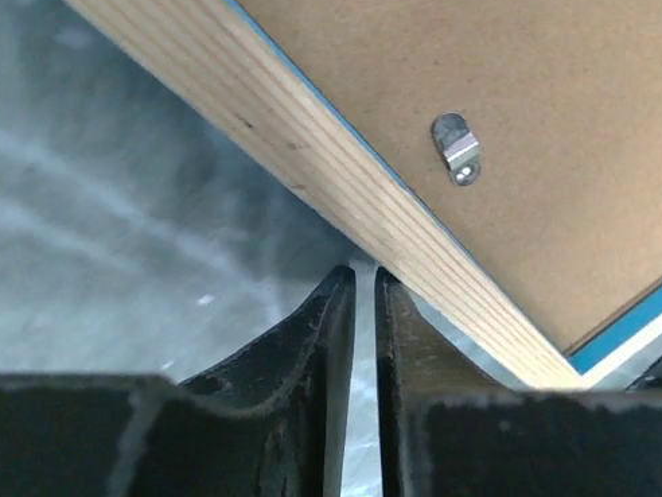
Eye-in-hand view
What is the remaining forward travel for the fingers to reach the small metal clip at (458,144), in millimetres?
about 12 mm
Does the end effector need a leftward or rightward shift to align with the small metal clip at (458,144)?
right
